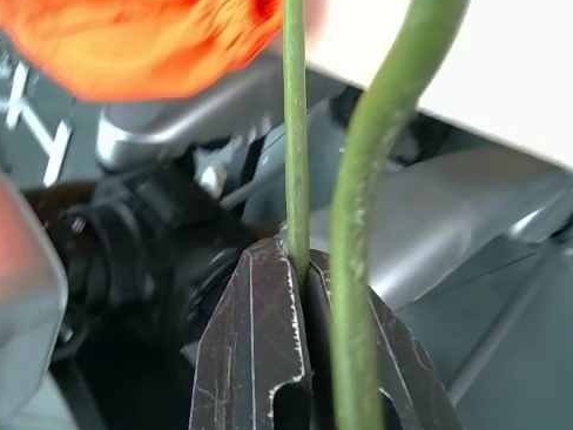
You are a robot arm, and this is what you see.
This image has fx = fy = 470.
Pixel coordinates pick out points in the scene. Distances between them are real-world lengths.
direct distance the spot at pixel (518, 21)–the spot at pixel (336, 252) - 5 inches
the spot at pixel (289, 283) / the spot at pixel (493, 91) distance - 4 inches
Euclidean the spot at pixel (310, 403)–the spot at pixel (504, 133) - 5 inches
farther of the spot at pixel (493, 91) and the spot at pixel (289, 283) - the spot at pixel (493, 91)
